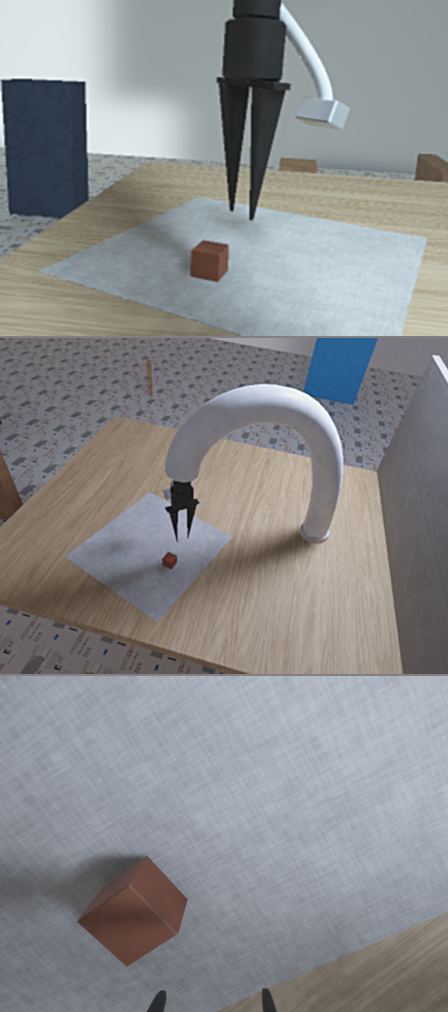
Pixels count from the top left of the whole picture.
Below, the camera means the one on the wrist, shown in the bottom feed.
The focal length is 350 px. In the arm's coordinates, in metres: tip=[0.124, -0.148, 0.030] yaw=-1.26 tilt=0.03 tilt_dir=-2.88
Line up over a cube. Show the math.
Cube: at (135, 912)
Spot straight below the gripper: (225, 879)
Error right in the image ≈ -0.036 m
Error up in the image ≈ 0.001 m
Image right, in the arm's axes = (cos(yaw), sin(yaw)) = (cos(-1.26), sin(-1.26)) = (0.306, -0.952)
Image up, in the arm's axes = (-sin(yaw), cos(yaw)) = (0.952, 0.306)
Move = error right * image right + error up * image up = -0.036 * (0.306, -0.952) + 0.001 * (0.952, 0.306) = (-0.010, 0.035) m
Goal = tip + move = (0.124, -0.148) + (-0.010, 0.035) = (0.114, -0.113) m
Length of the move = sqrt((-0.010)^2 + 0.035^2) = 0.036 m
Lined up already (within 0.02 m)? 0.036 >= 0.02, so no
